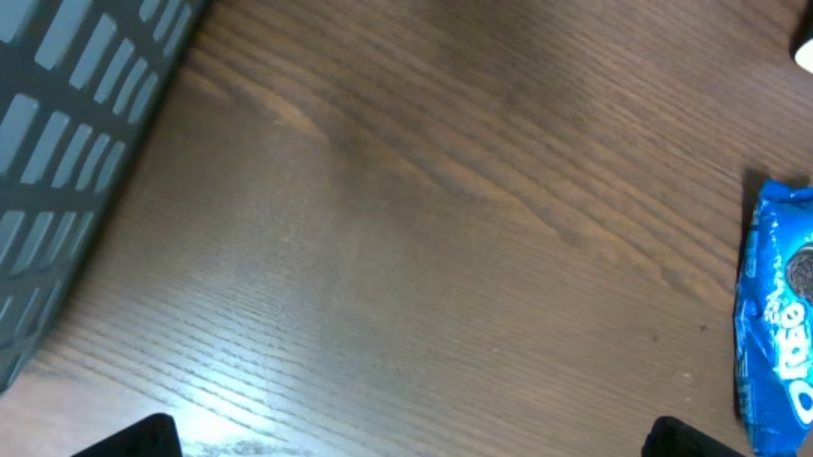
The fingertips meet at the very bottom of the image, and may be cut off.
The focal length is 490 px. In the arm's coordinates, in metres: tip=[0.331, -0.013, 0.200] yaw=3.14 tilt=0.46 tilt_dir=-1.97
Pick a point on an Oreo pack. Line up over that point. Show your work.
Oreo pack: pixel (780, 291)
Going straight down, the gripper lands at: (341, 315)
Gap right in the image ≈ 0.298 m
Gap up in the image ≈ 0.015 m
Image right, in the arm's axes = (cos(yaw), sin(yaw)) = (cos(3.14), sin(3.14)) = (-1.000, 0.002)
Image up, in the arm's axes = (-sin(yaw), cos(yaw)) = (-0.002, -1.000)
Move = gap right × image right + gap up × image up = 0.298 × (-1.000, 0.002) + 0.015 × (-0.002, -1.000) = (-0.298, -0.014) m
Target = tip + move = (0.331, -0.013) + (-0.298, -0.014) = (0.033, -0.027) m
Length of the move = √((-0.298)² + (-0.014)²) = 0.298 m
Lined up to begin with (within 0.02 m)? 0.298 ≥ 0.02, so no
